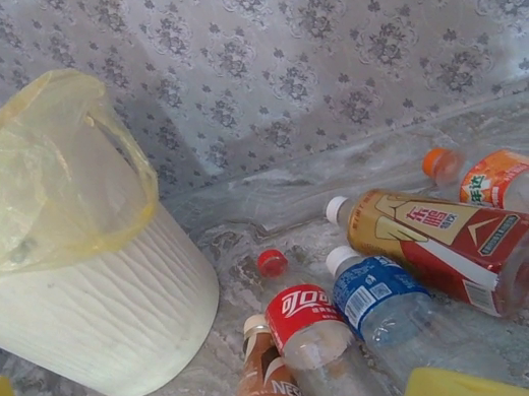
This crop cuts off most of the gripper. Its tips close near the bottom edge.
<question>Is the red cap @ (273,263) less than 80 cm from where the fingers end? Format: JSON</question>
<answer>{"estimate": true}</answer>
